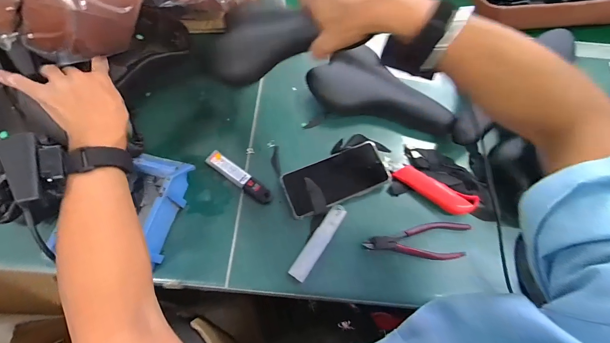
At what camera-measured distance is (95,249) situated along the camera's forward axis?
0.852 ft

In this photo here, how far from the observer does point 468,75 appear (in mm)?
323

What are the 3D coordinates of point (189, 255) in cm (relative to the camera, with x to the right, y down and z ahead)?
(-17.8, 13.0, 46.8)

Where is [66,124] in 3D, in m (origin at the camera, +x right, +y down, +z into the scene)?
(-0.261, -0.051, 0.334)

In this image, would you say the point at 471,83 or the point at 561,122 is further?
the point at 471,83

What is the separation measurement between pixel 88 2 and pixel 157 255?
33.0 centimetres

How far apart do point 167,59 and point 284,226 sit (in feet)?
1.271

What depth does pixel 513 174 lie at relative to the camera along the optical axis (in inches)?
19.10

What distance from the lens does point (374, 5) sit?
288mm

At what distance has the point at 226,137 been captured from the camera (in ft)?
1.781

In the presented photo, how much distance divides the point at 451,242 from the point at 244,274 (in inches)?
12.55

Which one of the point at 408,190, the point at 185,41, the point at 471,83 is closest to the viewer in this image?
the point at 471,83

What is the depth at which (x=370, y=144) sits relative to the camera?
1.669 ft

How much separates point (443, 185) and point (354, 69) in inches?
9.99

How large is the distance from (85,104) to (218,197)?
0.726ft

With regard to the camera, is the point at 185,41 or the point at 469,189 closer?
the point at 469,189

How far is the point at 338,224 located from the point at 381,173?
0.367ft

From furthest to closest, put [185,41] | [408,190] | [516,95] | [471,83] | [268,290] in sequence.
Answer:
[185,41], [408,190], [268,290], [471,83], [516,95]

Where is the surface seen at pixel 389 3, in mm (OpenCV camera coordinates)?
(79, -156, 283)

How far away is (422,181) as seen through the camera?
49.6 centimetres

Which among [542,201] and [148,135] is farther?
[148,135]

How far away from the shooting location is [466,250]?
17.76 inches

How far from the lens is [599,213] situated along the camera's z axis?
209 millimetres
